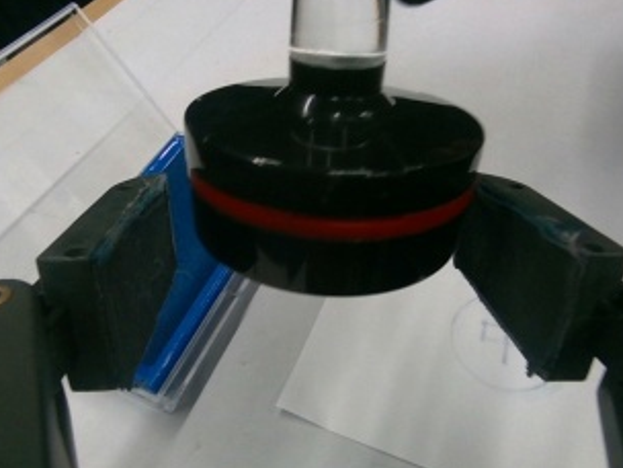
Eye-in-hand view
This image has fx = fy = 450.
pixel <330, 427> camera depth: 6.3 inches.
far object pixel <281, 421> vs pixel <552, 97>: Pixel <552, 97>.
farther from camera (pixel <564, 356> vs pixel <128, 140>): Pixel <128, 140>.
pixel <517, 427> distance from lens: 5.9 inches.
